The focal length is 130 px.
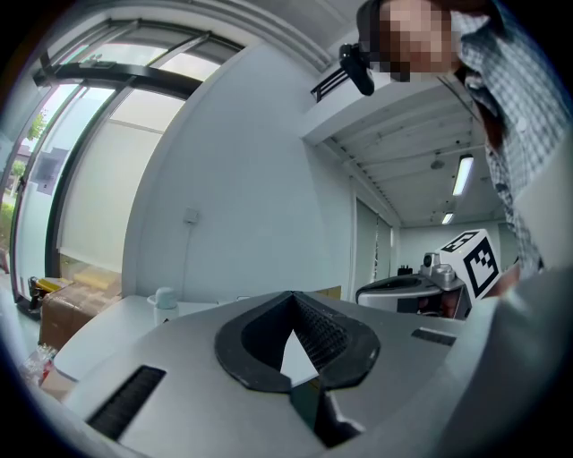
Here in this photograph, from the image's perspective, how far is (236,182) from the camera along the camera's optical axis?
915 mm

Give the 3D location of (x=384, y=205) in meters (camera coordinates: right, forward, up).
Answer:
(2.283, 2.805, 0.530)

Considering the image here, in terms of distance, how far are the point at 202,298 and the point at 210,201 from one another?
625 mm

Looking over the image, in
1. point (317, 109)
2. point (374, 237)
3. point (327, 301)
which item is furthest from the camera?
point (374, 237)

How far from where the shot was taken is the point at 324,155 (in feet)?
5.290

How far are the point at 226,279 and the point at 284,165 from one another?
1068 mm

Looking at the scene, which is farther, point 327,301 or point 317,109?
point 317,109

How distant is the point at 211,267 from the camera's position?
77.3cm

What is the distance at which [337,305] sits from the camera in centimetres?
8.3

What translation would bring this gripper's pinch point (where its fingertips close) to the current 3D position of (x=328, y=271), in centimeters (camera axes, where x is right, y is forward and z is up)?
(43.8, 134.3, -44.6)

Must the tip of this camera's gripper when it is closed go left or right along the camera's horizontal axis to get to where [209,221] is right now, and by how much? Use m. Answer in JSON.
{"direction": "left", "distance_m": 0.516}

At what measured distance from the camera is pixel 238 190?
922 millimetres

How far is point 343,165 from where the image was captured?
177.2 centimetres

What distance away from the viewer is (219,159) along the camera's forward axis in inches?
33.23

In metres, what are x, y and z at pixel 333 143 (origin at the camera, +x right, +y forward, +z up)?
(0.599, 1.588, 1.126)

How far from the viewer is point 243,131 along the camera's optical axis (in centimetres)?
95.6

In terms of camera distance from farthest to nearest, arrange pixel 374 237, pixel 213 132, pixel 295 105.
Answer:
1. pixel 374 237
2. pixel 295 105
3. pixel 213 132

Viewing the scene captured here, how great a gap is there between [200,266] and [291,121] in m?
1.665

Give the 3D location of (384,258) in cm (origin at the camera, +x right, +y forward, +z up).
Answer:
(280.2, 341.8, -89.9)

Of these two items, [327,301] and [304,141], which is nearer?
[327,301]

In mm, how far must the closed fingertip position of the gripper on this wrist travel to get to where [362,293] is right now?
111

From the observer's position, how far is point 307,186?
135.2 cm

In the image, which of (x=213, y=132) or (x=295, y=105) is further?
(x=295, y=105)

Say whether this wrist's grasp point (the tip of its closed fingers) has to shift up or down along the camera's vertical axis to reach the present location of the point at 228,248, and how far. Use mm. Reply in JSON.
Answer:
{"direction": "down", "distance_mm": 86}

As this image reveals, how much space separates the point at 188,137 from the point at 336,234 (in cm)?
171.6

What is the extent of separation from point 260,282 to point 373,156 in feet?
7.410

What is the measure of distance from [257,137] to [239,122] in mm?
198
